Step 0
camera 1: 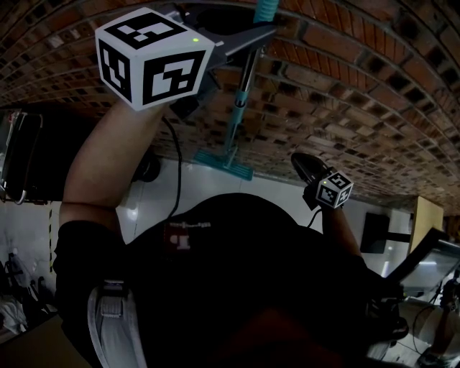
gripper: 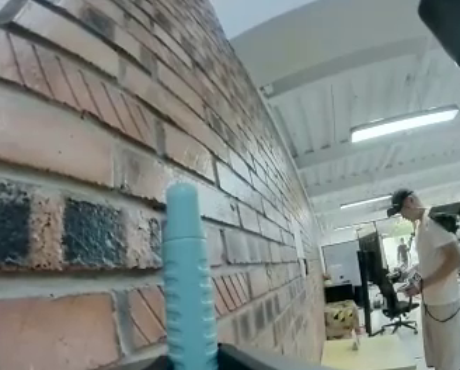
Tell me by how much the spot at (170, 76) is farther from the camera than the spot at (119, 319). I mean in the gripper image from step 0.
0.20m
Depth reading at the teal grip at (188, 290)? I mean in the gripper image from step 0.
0.08m
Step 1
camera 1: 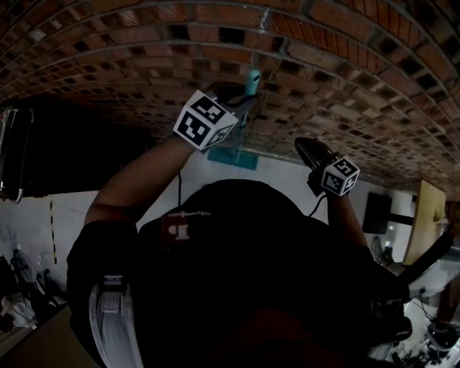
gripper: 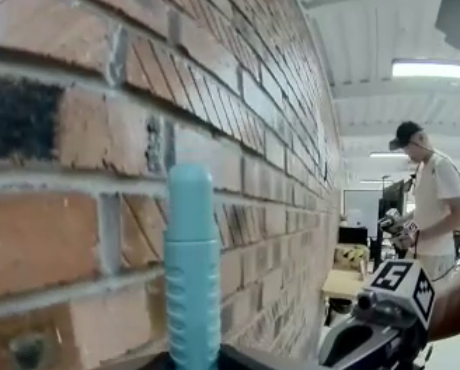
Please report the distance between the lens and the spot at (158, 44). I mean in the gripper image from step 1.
0.16m
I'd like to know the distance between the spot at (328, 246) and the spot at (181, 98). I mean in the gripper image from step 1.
1.59m
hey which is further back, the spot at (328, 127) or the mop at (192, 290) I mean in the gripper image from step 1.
the spot at (328, 127)
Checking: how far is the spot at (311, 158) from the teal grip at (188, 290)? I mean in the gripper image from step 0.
3.45m
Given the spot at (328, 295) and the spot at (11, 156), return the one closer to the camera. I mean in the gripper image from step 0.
the spot at (11, 156)
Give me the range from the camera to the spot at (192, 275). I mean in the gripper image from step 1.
0.08m
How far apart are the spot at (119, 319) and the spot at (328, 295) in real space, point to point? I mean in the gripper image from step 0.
3.40m
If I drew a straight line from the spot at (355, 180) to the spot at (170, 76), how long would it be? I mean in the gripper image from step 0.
4.78m
